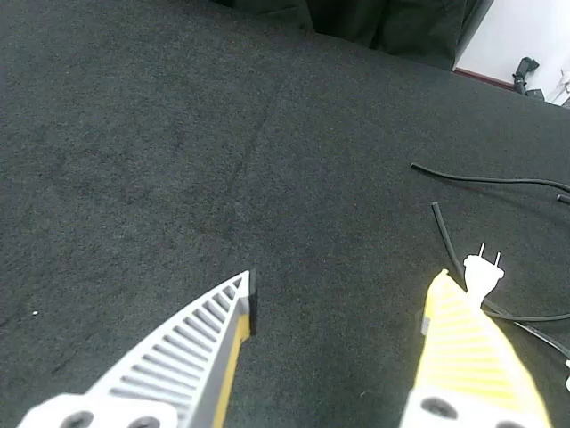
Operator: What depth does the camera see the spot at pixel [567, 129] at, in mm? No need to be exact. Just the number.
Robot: 401
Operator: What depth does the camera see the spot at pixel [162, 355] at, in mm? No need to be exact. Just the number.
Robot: 94
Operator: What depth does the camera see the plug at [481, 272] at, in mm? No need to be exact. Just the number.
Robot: 286
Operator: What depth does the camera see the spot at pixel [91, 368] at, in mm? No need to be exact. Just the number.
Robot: 214
